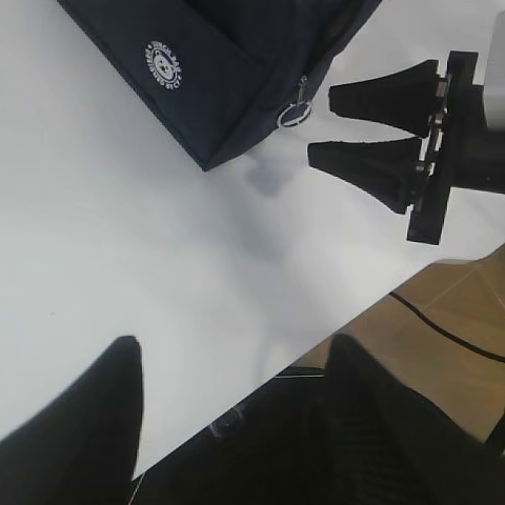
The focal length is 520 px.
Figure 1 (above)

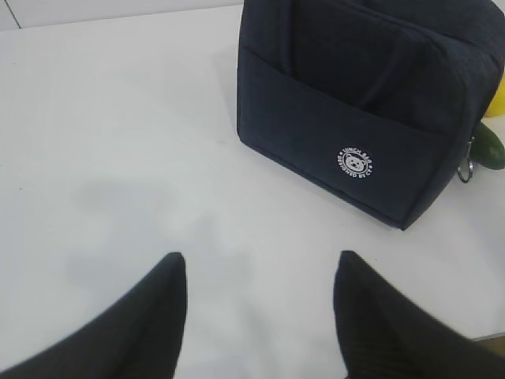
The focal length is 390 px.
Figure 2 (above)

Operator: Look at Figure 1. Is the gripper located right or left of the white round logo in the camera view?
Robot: right
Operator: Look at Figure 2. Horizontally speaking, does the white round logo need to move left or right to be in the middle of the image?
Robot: left
